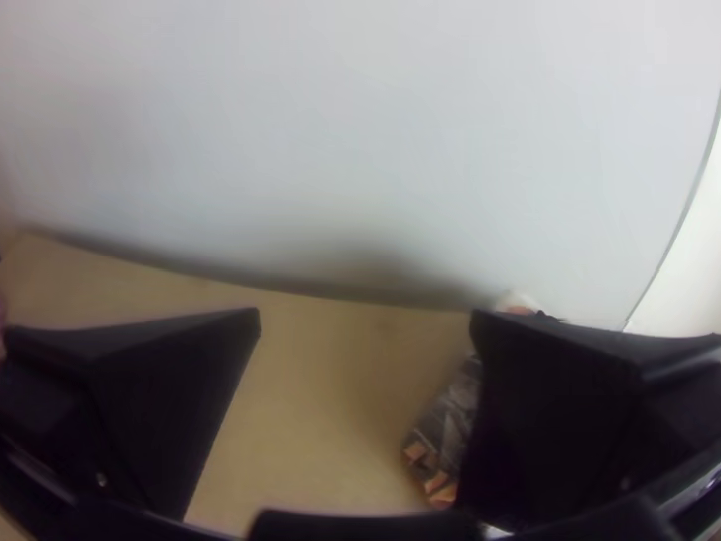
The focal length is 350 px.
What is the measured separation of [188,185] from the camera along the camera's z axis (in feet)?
1.872

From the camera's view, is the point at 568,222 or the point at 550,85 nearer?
the point at 550,85

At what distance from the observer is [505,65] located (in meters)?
0.388

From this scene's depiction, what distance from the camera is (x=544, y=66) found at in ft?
1.236

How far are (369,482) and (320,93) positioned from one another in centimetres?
50.3

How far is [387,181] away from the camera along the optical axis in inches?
20.84

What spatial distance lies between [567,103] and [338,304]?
467 mm

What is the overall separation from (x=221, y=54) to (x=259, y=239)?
34.2cm

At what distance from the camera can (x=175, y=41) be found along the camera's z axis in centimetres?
40.1

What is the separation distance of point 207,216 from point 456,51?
0.519 m

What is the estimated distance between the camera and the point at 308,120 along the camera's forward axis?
47.8cm

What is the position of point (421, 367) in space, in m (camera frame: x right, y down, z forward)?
(0.078, 0.128, 0.435)

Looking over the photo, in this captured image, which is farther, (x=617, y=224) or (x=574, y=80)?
(x=617, y=224)

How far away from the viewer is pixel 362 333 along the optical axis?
0.477 metres

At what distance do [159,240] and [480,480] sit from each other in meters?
0.726

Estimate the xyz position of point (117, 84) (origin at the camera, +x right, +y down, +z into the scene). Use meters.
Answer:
(-0.458, -0.325, 0.448)

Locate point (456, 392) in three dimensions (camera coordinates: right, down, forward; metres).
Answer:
(0.102, 0.134, 0.348)

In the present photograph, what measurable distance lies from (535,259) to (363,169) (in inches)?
14.20

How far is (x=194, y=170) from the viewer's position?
550 mm

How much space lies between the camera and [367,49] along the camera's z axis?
1.318 ft

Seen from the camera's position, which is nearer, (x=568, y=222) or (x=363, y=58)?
(x=363, y=58)

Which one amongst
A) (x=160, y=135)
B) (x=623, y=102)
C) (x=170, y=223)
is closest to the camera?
(x=623, y=102)

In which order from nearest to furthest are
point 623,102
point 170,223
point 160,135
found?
1. point 623,102
2. point 160,135
3. point 170,223
